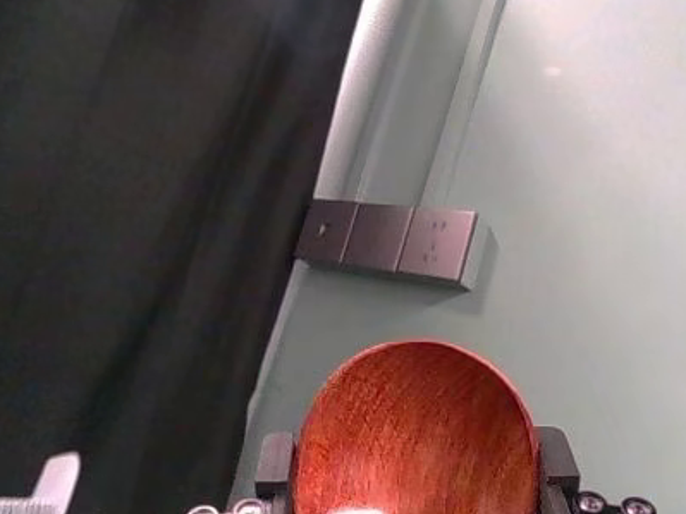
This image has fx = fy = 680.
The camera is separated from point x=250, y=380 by 90.6 centimetres.
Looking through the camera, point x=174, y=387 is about 85.8 centimetres away.
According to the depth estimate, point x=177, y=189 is 85.8 centimetres from the camera.
